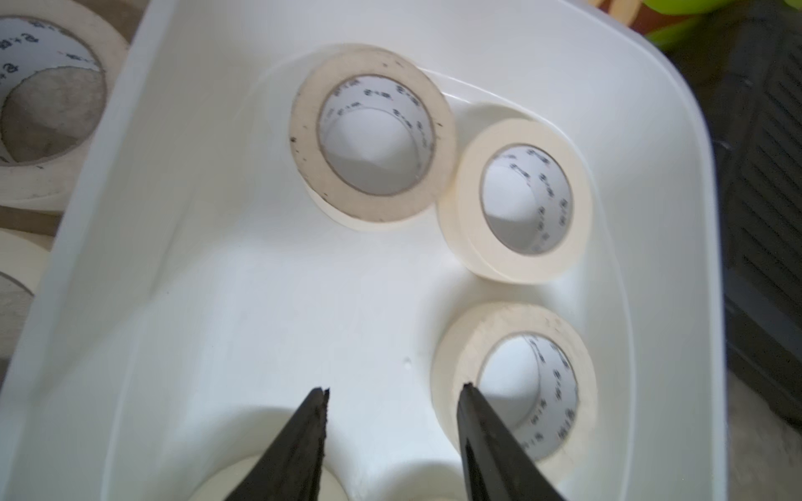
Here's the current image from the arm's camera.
1. What's the minimum gripper opening that fits around the top cream-beige masking tape roll seen at (x=371, y=122), in cm? Format: JSON
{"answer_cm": 11.3}
2. Work out how far the art tape roll seen at (x=519, y=239) is from the camera's viewpoint. In cm, please. Format: JSON
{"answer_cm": 24.5}
3. Along the viewing direction, how far away is the white smooth plastic tub seen at (x=213, y=301), in cm? Format: JSON
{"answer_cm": 18.3}
